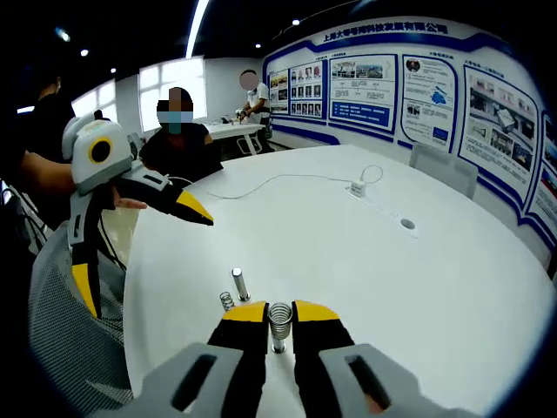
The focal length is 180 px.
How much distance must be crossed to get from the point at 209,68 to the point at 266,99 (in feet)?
8.463

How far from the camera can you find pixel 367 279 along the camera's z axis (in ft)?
0.827

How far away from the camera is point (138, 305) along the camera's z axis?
0.199 metres

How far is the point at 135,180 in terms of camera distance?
0.153 m

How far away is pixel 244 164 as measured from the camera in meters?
0.728

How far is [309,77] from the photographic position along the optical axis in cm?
253.7

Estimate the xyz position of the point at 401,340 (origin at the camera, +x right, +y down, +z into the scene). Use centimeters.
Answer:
(15.5, 16.1, 15.9)

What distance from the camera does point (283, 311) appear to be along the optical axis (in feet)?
0.372

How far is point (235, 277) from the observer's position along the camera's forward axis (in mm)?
202

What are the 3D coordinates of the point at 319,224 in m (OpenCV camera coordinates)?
(0.079, 0.016, 0.376)

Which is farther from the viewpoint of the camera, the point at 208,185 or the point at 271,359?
the point at 208,185

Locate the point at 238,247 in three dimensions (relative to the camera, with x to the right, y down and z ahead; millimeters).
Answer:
(-77, 56, 320)

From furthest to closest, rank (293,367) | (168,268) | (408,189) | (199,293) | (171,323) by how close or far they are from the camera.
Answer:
(408,189), (168,268), (199,293), (171,323), (293,367)

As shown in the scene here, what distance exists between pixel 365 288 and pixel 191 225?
0.368 meters

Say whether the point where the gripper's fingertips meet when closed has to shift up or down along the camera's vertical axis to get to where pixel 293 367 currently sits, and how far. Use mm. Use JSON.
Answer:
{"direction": "down", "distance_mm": 105}

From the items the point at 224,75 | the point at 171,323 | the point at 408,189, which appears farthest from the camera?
the point at 224,75

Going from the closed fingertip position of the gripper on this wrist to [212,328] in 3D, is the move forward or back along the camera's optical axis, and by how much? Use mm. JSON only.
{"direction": "forward", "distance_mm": 65}

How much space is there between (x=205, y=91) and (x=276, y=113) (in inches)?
72.88

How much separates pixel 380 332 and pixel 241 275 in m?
0.194

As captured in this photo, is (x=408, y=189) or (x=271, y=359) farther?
(x=408, y=189)

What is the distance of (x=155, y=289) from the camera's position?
230 mm

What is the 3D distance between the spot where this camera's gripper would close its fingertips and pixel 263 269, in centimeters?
15.8

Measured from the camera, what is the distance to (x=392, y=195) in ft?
1.614

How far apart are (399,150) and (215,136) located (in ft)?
7.140

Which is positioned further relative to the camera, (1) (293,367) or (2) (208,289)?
(2) (208,289)

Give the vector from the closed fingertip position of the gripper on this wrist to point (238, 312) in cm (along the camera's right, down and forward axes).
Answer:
(-2.6, -1.2, -4.1)

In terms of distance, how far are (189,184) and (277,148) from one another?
3949mm
